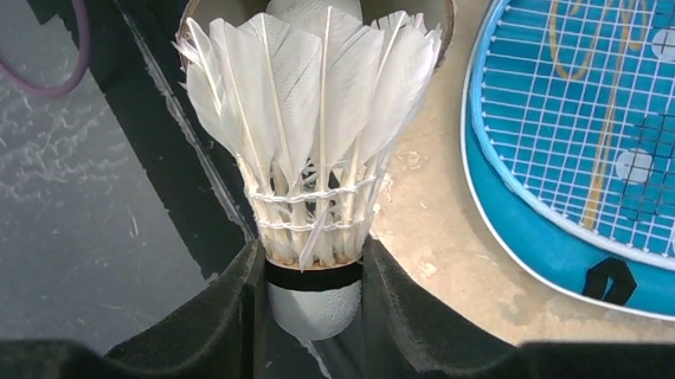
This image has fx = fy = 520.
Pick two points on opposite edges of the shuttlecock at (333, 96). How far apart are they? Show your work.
Physical size ≈ 5.7 cm
Edge pixels: (227, 149), (441, 43)
Size in the image = √((441 − 227)² + (149 − 43)²) = 239 px
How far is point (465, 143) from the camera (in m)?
0.318
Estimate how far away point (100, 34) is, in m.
0.383
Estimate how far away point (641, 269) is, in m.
0.299
